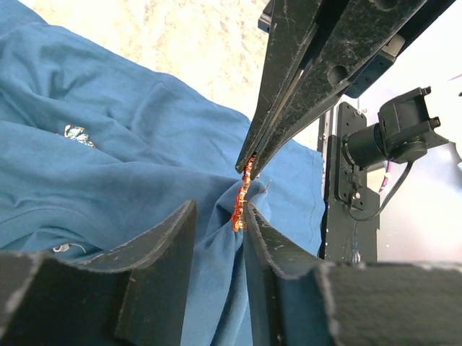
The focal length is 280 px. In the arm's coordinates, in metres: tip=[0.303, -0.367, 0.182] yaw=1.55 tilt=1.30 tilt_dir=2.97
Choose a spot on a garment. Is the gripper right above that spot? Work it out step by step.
Garment: at (166, 151)
Where the gripper would land: (146, 243)
Gap right in the picture ≈ 0.009 m
Gap up in the picture ≈ 0.103 m
Picture right, in the arm's axes = (cos(yaw), sin(yaw)) = (cos(1.55), sin(1.55)) = (0.021, 1.000)
Picture up, in the arm's axes = (-sin(yaw), cos(yaw)) = (-1.000, 0.021)
Move = gap right × picture right + gap up × picture up = 0.009 × (0.021, 1.000) + 0.103 × (-1.000, 0.021) = (-0.103, 0.011) m
New position = tip + move = (0.303, -0.367) + (-0.103, 0.011) = (0.200, -0.356) m
Length of the move = √((-0.103)² + 0.011²) = 0.104 m
Lined up (within 0.02 m)? 0.104 ≥ 0.02, so no
